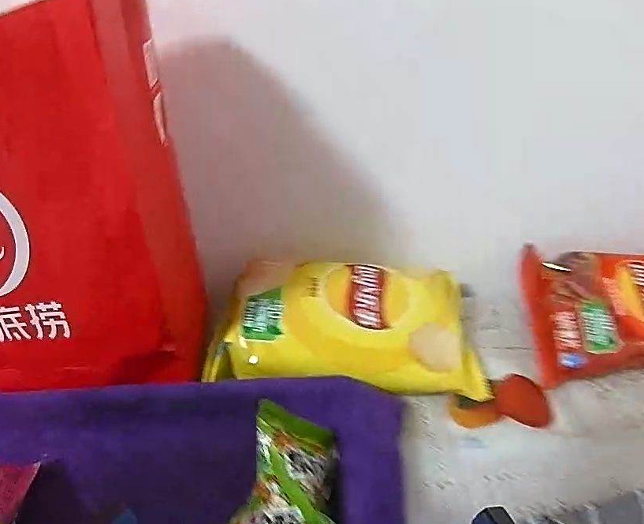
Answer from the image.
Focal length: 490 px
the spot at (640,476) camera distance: 26cm.
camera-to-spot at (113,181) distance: 22cm.
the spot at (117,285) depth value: 25cm.
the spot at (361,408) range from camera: 27cm.
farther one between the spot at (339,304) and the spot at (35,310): The spot at (339,304).
